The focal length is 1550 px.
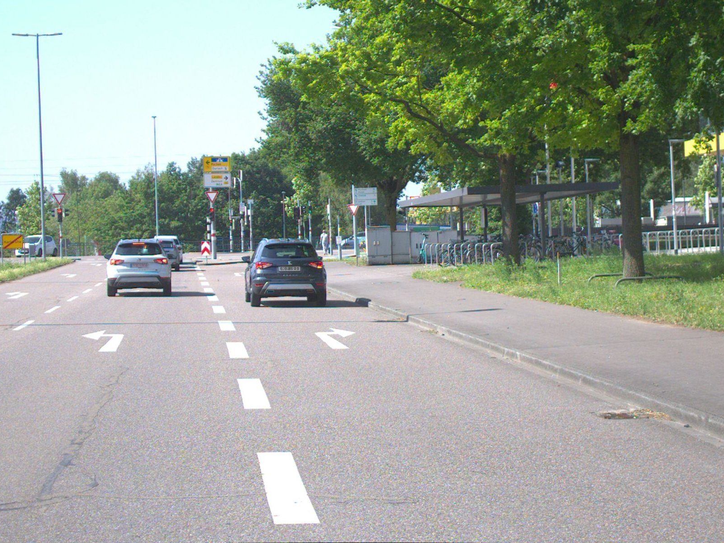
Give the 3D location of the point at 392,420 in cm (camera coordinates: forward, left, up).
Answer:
(1313, -26, -125)

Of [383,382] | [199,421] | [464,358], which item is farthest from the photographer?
[464,358]

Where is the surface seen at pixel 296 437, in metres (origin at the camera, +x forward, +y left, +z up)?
(12.14, 0.51, -1.29)

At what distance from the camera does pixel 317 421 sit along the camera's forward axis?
43.1 ft

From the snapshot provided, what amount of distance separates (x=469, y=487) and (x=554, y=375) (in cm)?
784

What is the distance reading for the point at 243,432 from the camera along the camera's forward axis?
12.4m

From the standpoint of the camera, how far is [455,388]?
1595cm

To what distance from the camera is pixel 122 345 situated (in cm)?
2214

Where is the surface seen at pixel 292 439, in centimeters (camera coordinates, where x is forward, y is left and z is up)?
(1198, 54, -129)

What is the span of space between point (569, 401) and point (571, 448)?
3290 millimetres

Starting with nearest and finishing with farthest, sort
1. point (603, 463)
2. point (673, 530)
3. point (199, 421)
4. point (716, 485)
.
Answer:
1. point (673, 530)
2. point (716, 485)
3. point (603, 463)
4. point (199, 421)

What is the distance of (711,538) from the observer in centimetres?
795

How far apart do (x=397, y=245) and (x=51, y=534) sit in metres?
56.9

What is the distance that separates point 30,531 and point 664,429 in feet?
19.5

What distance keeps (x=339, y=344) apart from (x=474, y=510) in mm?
13442

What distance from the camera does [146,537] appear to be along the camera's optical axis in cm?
796

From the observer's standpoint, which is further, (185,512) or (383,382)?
(383,382)

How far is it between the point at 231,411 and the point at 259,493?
4.55 metres

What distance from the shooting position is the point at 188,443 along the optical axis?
11766mm

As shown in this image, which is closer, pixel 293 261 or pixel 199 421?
pixel 199 421

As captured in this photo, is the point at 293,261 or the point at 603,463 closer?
the point at 603,463

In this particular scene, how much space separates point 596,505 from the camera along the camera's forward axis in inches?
353

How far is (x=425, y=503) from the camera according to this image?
29.5ft
